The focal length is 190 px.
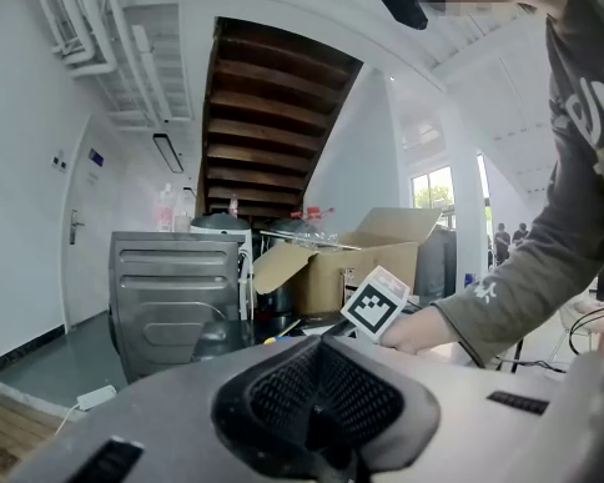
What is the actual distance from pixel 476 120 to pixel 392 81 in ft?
4.39

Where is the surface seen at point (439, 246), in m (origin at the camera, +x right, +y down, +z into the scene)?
(1.236, 0.041, 1.443)

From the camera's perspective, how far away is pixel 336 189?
197.2cm

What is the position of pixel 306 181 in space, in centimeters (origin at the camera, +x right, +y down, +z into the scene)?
(5.0, -76.7, 234.6)

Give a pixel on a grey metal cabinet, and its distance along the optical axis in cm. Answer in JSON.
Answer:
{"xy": [177, 296], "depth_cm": 62.4}

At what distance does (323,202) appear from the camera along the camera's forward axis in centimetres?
223.3

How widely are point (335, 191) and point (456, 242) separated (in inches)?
53.34

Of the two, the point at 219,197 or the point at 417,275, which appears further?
the point at 219,197

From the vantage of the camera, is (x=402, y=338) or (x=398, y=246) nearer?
(x=402, y=338)

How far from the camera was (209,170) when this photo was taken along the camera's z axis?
6.542 feet

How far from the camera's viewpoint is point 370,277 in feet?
0.81

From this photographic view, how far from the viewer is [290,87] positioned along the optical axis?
1.43 m

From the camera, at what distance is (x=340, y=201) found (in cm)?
190.4

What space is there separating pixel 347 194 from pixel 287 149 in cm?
87.3

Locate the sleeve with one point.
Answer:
[526,263]

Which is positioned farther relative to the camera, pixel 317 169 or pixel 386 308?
pixel 317 169

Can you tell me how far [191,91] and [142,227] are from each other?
243.2 centimetres

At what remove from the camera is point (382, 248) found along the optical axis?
779 mm

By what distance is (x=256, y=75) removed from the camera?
1.30 meters
